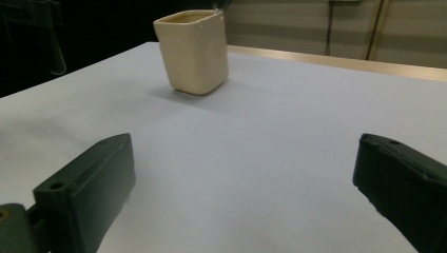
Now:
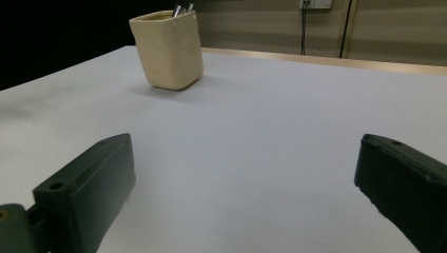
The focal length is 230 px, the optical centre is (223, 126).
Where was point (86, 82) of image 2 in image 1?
[109, 82]
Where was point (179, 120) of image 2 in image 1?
[204, 131]
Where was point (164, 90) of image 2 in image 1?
[188, 94]
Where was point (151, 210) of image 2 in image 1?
[176, 236]
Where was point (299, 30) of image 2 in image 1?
[326, 23]
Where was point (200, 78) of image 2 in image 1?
[225, 82]
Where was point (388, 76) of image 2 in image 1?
[436, 87]
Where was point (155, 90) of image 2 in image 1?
[178, 93]
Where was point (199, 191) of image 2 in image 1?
[227, 217]
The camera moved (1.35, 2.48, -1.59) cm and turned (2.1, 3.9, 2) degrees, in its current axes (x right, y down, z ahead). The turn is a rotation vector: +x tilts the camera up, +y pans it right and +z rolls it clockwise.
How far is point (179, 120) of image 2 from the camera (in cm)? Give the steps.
In image 1: (204, 131)
Lens distortion: small
Without the rotation = (204, 131) rotated by (-2.1, -3.9, -2) degrees = (188, 140)
Parallax in y = 140 - 120 = 20 px
Pixels from centre = 140 - 126 = 14 px
Depth = (focal length × move down - pixels from centre × move ahead) / parallax = (230 × 2.48 - 14 × (-1.59)) / 20 = (570.4 - (-22.26)) / 20 = 592.66 / 20 = 29.6 cm
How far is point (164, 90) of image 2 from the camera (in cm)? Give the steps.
In image 1: (188, 94)
Lens distortion: small
Without the rotation = (188, 94) rotated by (-2.1, -3.9, -2) degrees = (171, 104)
Parallax in y = 104 - 90 = 14 px
Pixels from centre = 104 - 126 = -22 px
Depth = (focal length × move down - pixels from centre × move ahead) / parallax = (230 × 2.48 - (-22) × (-1.59)) / 14 = (570.4 - 34.98) / 14 = 535.42 / 14 = 38.2 cm
